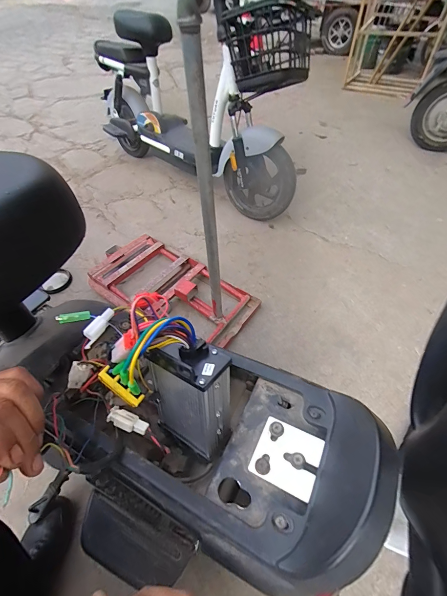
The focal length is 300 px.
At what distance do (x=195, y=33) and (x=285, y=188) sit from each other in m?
0.867

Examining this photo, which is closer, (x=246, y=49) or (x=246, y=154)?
(x=246, y=49)

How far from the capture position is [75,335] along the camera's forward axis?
370 millimetres

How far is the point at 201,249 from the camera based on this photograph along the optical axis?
4.171 ft

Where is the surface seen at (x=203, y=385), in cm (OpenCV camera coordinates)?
(-1.6, 6.8, 23.6)

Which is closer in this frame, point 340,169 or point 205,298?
point 205,298

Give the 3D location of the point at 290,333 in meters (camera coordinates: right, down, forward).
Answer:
(0.232, 0.121, 1.026)

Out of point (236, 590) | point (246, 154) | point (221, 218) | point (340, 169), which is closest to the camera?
point (236, 590)

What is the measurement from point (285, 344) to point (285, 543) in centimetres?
79.8

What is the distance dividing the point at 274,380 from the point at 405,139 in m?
2.267

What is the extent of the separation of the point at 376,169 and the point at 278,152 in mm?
843

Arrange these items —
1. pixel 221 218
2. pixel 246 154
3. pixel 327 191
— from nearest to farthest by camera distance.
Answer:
1. pixel 246 154
2. pixel 221 218
3. pixel 327 191

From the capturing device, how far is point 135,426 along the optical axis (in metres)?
0.273

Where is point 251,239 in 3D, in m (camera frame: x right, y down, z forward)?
(0.128, -0.262, 1.321)

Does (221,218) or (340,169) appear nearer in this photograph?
(221,218)

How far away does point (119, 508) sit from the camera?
19.61 inches

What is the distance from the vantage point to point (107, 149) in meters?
1.808

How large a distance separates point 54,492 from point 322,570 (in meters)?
0.673

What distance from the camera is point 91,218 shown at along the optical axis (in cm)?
139.3

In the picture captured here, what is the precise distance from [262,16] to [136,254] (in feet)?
3.039

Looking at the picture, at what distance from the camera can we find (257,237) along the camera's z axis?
4.366 feet

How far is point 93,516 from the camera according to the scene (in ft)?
1.611

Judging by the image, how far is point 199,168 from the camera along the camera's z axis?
24.24 inches
